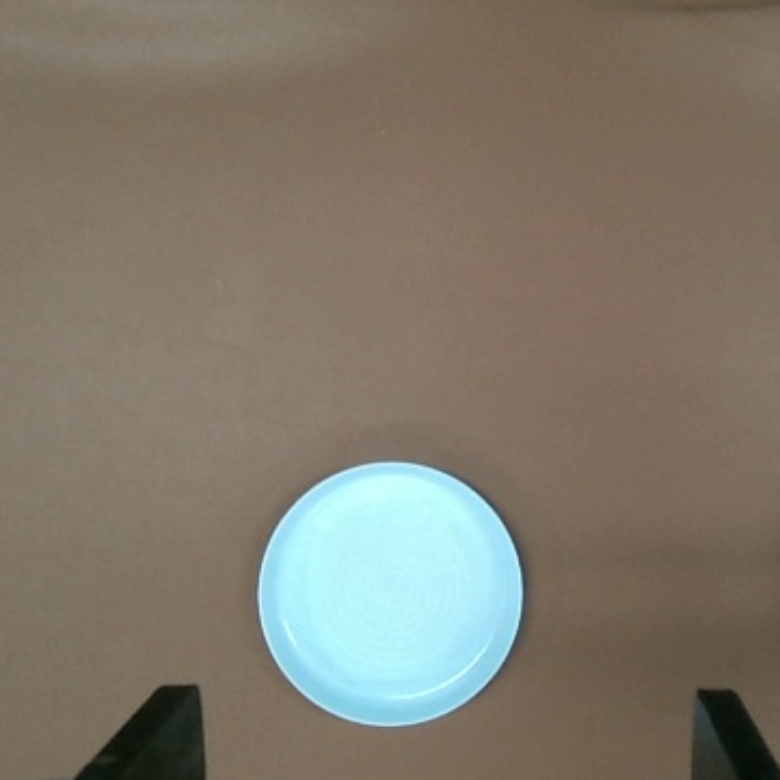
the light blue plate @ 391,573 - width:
18.5 centimetres
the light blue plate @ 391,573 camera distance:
60.1 centimetres
